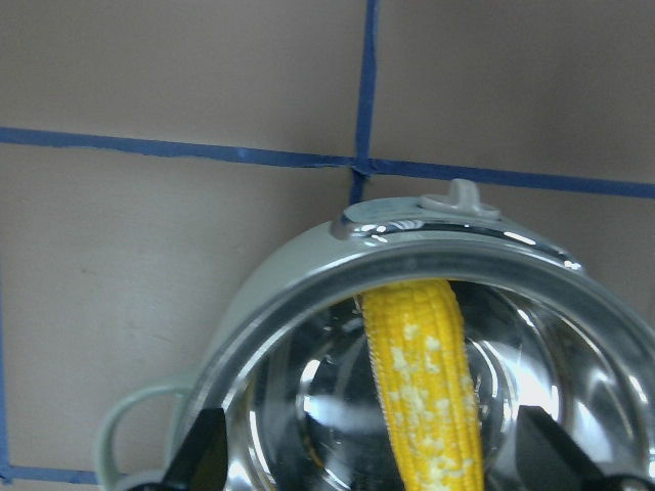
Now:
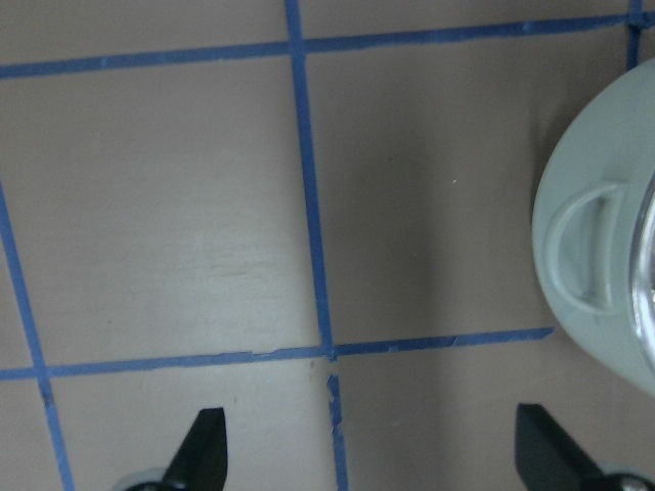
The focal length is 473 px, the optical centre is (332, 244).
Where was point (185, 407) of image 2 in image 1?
out of view
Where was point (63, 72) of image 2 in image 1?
out of view
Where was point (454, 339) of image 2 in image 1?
out of view
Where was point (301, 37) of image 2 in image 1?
out of view
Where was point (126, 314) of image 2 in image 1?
out of view
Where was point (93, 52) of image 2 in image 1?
out of view
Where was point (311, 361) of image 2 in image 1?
out of view
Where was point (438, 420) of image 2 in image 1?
out of view
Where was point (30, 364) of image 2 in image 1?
out of view
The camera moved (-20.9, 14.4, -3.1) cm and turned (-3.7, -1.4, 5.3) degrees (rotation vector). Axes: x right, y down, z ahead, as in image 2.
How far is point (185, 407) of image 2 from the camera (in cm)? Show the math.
Same point in image 1: out of view, so can't triangulate
Depth by eye ≈ 42.5 cm
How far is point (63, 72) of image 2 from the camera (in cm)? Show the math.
Same point in image 1: out of view, so can't triangulate
Depth by eye ≈ 36.3 cm
